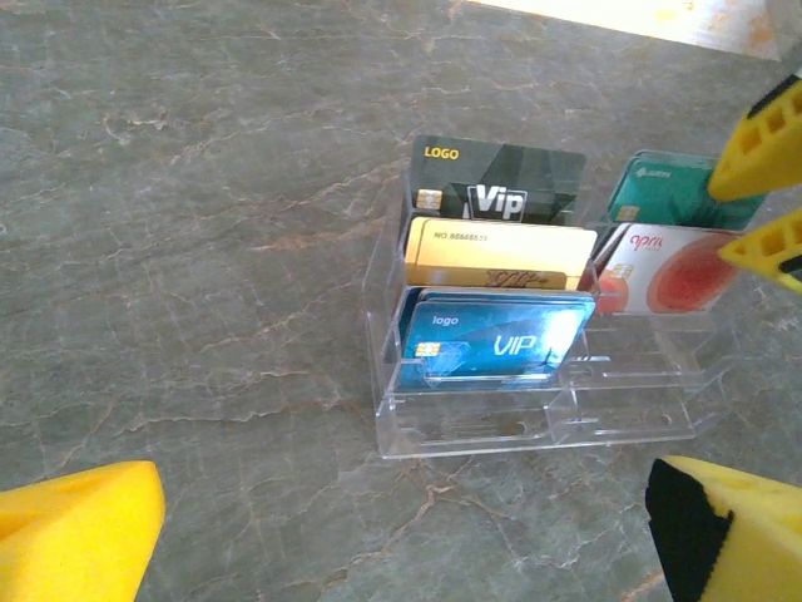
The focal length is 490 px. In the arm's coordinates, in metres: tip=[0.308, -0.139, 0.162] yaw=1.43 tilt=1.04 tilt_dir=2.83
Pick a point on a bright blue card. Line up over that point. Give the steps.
Bright blue card: at (495, 340)
Going straight down, the gripper lands at: (308, 558)
Offset right in the image ≈ 0.072 m
Offset up in the image ≈ 0.088 m
Image right, in the arm's axes = (cos(yaw), sin(yaw)) = (cos(1.43), sin(1.43)) = (0.140, 0.990)
Image up, in the arm's axes = (-sin(yaw), cos(yaw)) = (-0.990, 0.140)
Move = offset right · image right + offset up · image up = 0.072 · (0.140, 0.990) + 0.088 · (-0.990, 0.140) = (-0.077, 0.084) m
Target = tip + move = (0.308, -0.139) + (-0.077, 0.084) = (0.231, -0.055) m
Length of the move = √((-0.077)² + 0.084²) = 0.114 m
Lined up before the move (within 0.02 m)? 0.114 ≥ 0.02, so no
